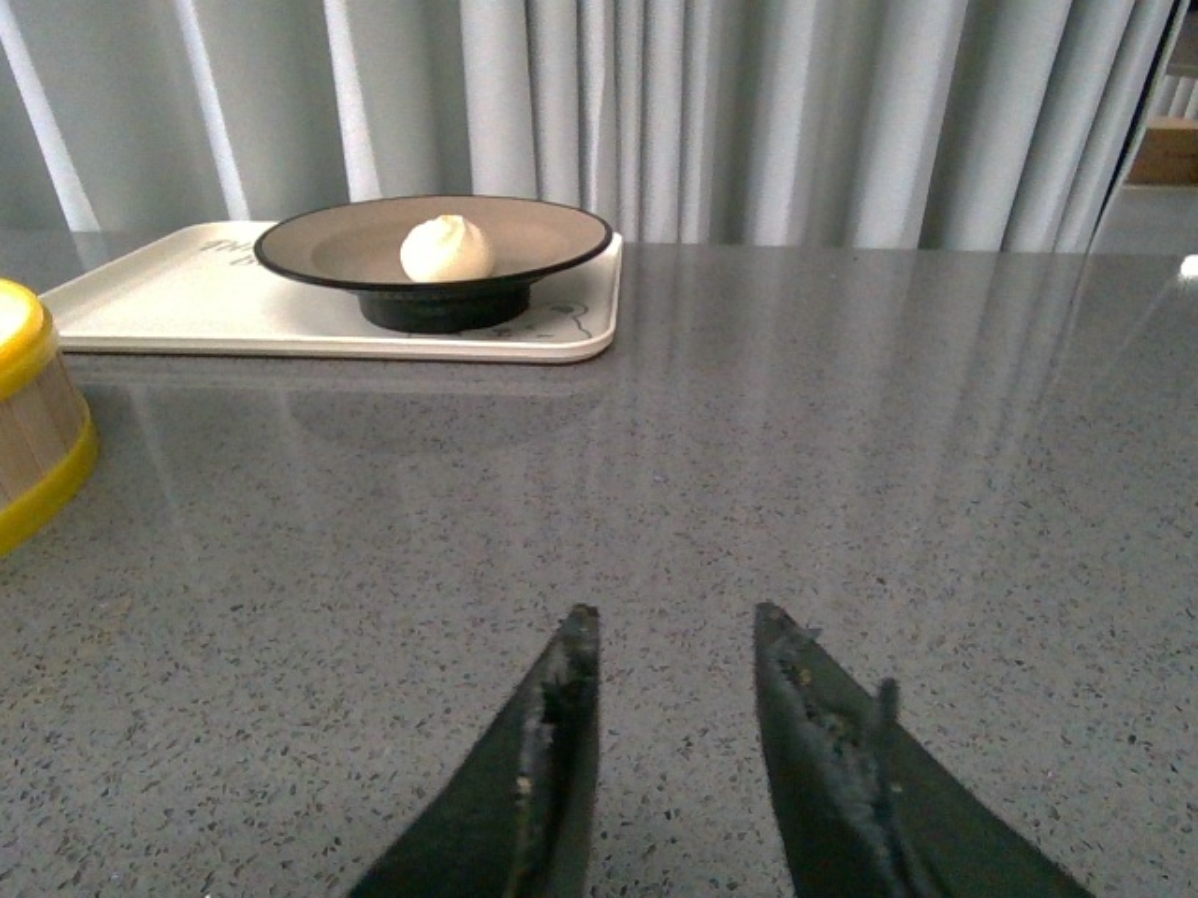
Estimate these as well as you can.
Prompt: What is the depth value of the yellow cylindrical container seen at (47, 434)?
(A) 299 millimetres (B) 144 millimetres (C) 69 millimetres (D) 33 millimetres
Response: A

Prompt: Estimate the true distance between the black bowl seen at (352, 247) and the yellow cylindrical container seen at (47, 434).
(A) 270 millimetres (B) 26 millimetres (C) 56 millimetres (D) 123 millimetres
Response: A

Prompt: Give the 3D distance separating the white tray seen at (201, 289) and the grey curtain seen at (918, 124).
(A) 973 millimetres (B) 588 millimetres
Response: B

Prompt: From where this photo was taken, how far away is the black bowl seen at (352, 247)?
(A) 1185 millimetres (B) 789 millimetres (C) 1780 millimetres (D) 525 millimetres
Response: D

